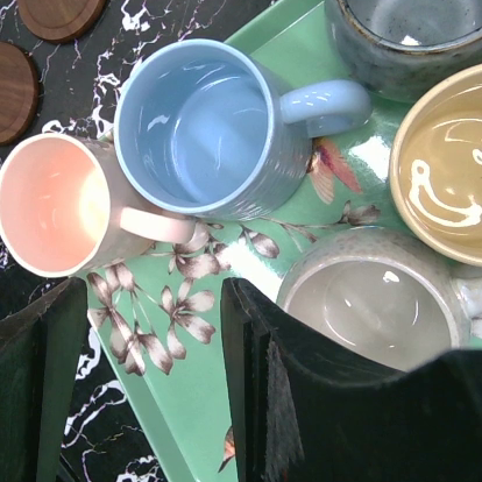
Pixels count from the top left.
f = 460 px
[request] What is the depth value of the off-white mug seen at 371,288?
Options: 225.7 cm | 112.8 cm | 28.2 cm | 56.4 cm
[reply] 28.2 cm
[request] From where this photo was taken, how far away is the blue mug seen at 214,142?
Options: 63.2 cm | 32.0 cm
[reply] 32.0 cm
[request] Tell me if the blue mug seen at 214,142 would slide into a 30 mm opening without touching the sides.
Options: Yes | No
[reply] No
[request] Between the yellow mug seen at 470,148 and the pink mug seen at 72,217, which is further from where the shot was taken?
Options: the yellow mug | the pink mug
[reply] the pink mug
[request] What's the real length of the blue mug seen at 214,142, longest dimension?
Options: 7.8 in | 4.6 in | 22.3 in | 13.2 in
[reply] 4.6 in
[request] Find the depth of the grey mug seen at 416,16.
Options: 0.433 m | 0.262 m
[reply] 0.262 m
